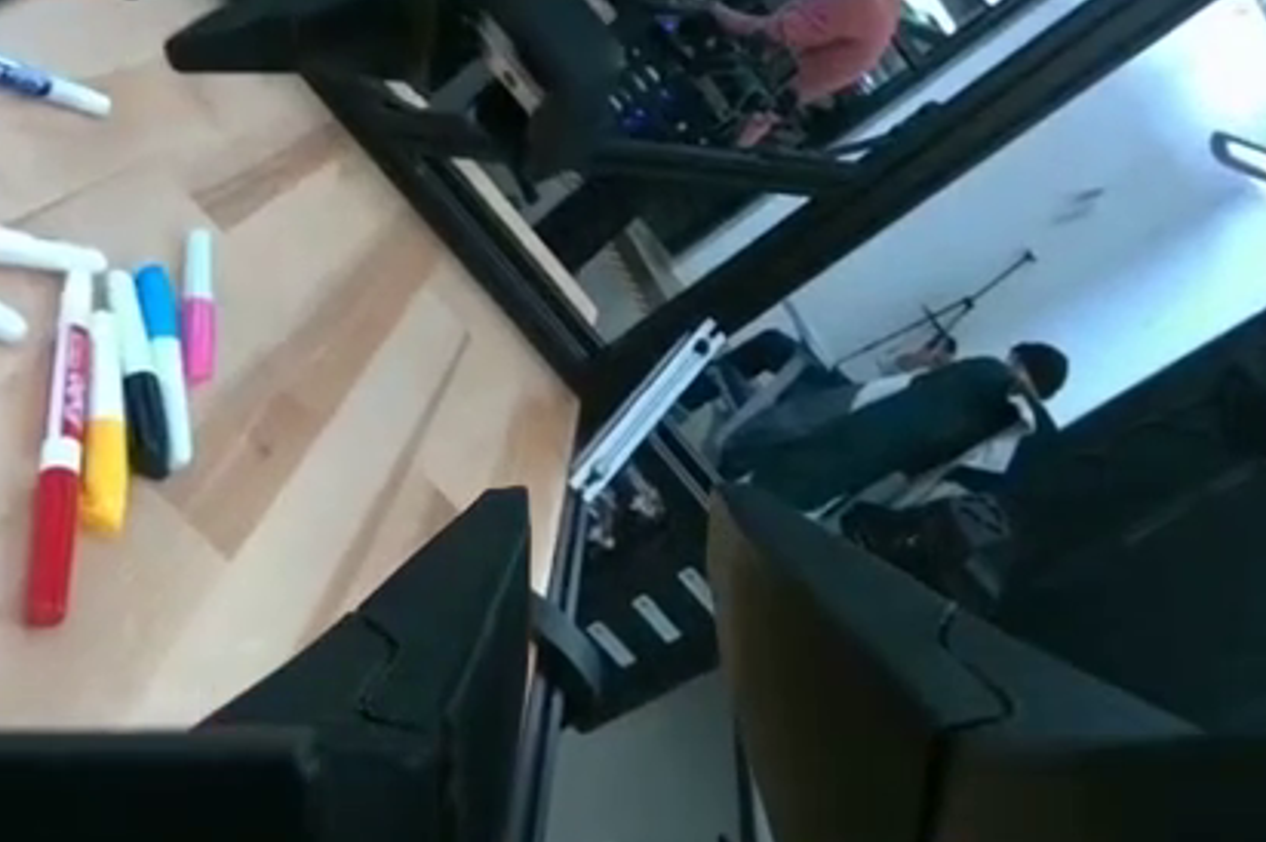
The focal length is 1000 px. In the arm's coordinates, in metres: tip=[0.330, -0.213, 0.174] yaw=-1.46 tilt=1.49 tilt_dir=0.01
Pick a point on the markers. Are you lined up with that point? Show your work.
Markers: pixel (102, 401)
Spot straight below the gripper: below the image
Offset right in the image ≈ -0.030 m
Offset up in the image ≈ 0.184 m
Image right, in the arm's axes = (cos(yaw), sin(yaw)) = (cos(-1.46), sin(-1.46)) = (0.111, -0.994)
Image up, in the arm's axes = (-sin(yaw), cos(yaw)) = (0.994, 0.111)
Move = offset right · image right + offset up · image up = -0.030 · (0.111, -0.994) + 0.184 · (0.994, 0.111) = (0.180, 0.050) m
New position = tip + move = (0.330, -0.213) + (0.180, 0.050) = (0.510, -0.163) m
Distance to move = √(0.180² + 0.050²) = 0.187 m
Lined up (within 0.02 m)? 0.187 ≥ 0.02, so no
